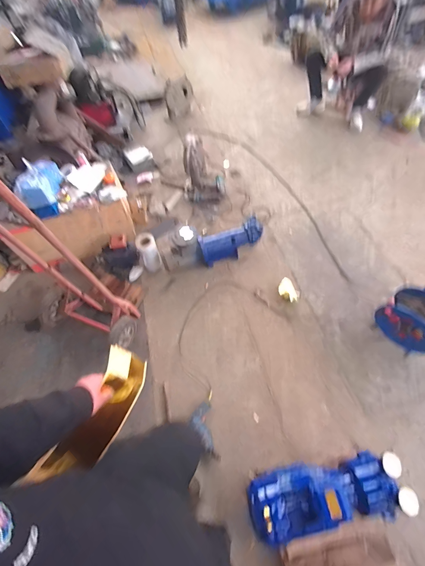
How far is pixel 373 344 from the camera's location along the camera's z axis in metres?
1.50

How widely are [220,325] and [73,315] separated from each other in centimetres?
89.6

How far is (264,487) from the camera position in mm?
1030

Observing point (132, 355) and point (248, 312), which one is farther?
point (248, 312)

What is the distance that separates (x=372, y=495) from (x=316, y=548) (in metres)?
0.30

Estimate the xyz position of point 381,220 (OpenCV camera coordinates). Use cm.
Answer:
(125.9, -46.8, 205.4)

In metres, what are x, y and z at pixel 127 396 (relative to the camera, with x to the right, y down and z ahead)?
(-0.245, 0.330, 0.797)

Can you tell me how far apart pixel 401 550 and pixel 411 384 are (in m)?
0.70

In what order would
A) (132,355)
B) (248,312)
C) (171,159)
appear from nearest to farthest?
1. (132,355)
2. (248,312)
3. (171,159)

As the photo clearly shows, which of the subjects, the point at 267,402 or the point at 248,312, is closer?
the point at 267,402

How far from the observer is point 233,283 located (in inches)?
70.47

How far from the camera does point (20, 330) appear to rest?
1664mm

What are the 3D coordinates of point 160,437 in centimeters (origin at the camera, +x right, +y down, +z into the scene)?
(-13.3, 39.8, 71.0)

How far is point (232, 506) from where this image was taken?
1.22 metres

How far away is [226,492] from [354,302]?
1.22 metres

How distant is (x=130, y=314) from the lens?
1.65 m

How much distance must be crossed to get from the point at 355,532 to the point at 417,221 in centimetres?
195.8

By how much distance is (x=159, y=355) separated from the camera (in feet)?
5.19

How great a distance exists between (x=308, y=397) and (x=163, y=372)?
0.79 metres

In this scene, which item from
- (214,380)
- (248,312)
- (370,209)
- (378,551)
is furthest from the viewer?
(370,209)

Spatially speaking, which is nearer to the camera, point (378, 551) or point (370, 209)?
point (378, 551)

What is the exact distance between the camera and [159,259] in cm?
181.9

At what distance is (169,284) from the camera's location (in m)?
1.81
